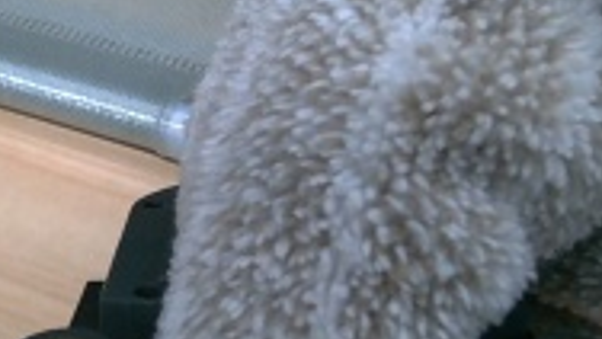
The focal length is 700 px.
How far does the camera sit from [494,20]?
7.0 cm

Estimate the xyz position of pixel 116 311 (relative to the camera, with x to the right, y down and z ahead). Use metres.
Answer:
(-0.021, 0.016, 0.076)

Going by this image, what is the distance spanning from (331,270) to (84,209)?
0.08 metres

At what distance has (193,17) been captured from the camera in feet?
0.55

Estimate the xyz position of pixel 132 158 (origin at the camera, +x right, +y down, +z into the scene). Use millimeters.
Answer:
(-35, -2, 144)

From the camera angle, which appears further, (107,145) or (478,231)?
(107,145)

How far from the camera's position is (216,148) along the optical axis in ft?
0.23

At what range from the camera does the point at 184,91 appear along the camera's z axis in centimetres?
15.1

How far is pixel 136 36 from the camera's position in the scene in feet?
0.54

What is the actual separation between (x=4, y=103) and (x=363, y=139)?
0.356 ft

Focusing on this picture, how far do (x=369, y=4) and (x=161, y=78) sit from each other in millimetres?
92

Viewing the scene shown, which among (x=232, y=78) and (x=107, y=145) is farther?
(x=107, y=145)

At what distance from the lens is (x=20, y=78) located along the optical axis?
15.1 cm

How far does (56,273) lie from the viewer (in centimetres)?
12.6

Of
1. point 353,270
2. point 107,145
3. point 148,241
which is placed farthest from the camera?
point 107,145

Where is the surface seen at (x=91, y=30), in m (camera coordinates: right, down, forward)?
(-0.050, -0.033, 0.163)

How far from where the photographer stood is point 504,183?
0.07 metres

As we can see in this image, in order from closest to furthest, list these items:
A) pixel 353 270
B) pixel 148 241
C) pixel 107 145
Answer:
pixel 353 270
pixel 148 241
pixel 107 145

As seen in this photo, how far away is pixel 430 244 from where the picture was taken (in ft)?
0.22

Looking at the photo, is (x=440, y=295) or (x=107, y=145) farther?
(x=107, y=145)

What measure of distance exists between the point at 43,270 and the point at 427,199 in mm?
85
